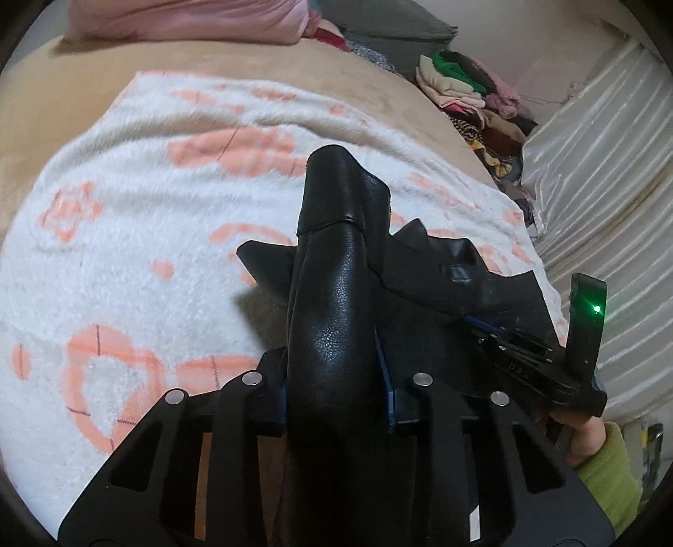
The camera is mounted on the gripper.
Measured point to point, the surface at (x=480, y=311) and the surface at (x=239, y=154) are 0.289 meters apart.
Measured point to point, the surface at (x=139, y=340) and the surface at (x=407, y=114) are 0.856 meters apart.
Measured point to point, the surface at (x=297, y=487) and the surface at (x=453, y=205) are 0.448 meters apart.
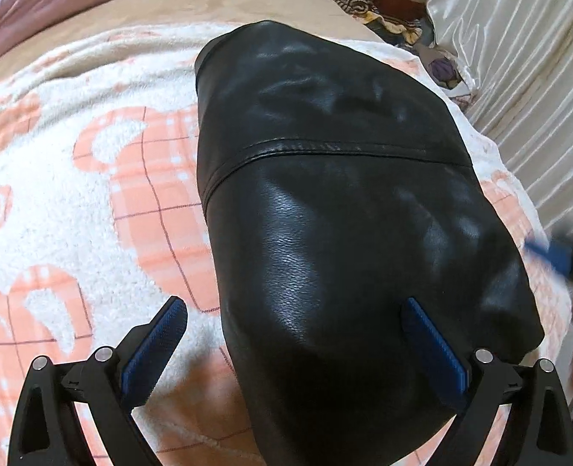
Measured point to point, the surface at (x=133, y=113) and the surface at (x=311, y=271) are 0.240 meters apart.
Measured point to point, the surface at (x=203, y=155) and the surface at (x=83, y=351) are 0.140 meters apart.
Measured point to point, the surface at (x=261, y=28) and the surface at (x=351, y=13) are 1.389 meters apart.
